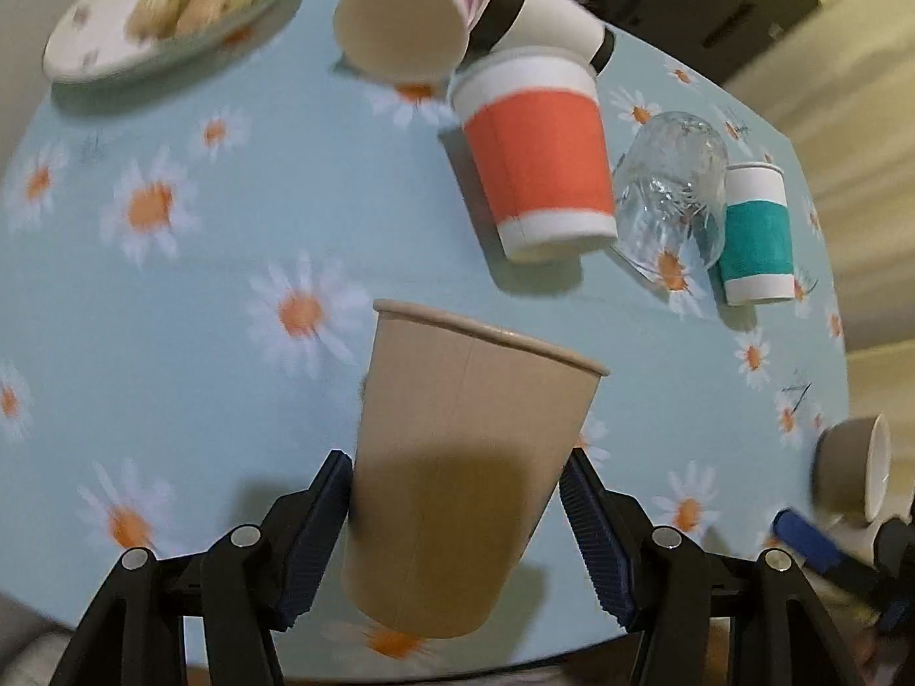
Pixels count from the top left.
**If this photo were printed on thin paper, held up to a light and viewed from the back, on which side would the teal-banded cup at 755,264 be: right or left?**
left

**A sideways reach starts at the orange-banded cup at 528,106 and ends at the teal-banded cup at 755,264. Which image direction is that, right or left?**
right

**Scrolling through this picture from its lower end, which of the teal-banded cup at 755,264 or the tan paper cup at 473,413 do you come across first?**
the tan paper cup

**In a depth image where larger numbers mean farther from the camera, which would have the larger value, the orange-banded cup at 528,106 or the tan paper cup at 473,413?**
the orange-banded cup

